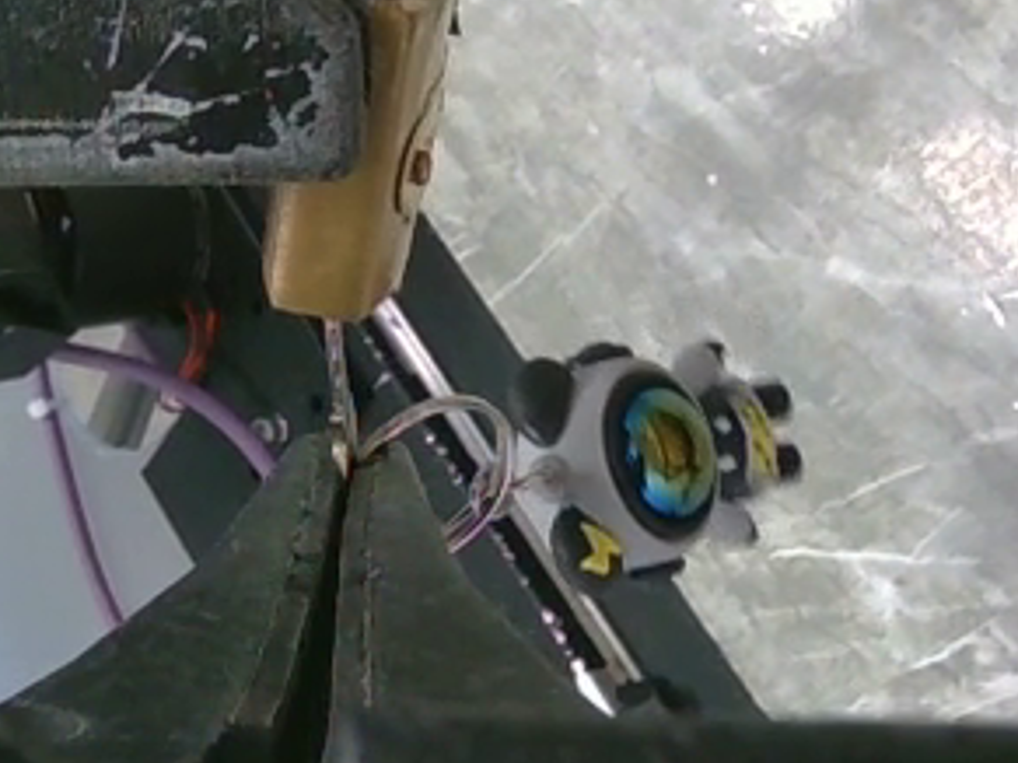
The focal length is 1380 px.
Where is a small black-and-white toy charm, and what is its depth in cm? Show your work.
Pixel: (648, 456)
Edges: (644, 361), (679, 561)
Size in pixels = sqrt((679 - 644)**2 + (561 - 361)**2) = 203 px
Actual size ~ 2.5 cm
Depth = focal length * actual size / size in pixels = 1380 * 2.5 / 203 = 17.0 cm
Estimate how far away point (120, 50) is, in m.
0.099
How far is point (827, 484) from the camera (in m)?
0.344
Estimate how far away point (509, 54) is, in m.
0.395
